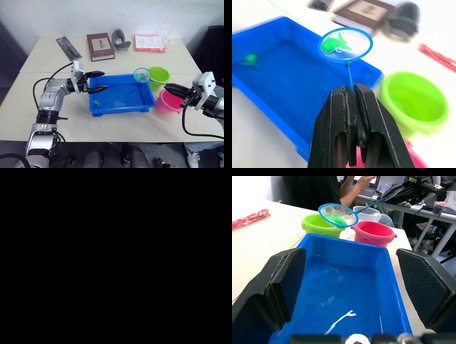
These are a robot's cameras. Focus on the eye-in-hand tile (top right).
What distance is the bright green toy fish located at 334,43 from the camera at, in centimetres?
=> Depth: 20.2 centimeters.
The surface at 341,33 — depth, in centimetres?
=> Roughly 21.1 centimeters from the viewpoint.
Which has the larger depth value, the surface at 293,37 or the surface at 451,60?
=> The surface at 451,60 is the more distant one.
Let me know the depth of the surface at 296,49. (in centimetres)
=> Its depth is about 34.9 centimeters.
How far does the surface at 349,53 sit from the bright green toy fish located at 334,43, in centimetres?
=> It's about 3.0 centimeters.
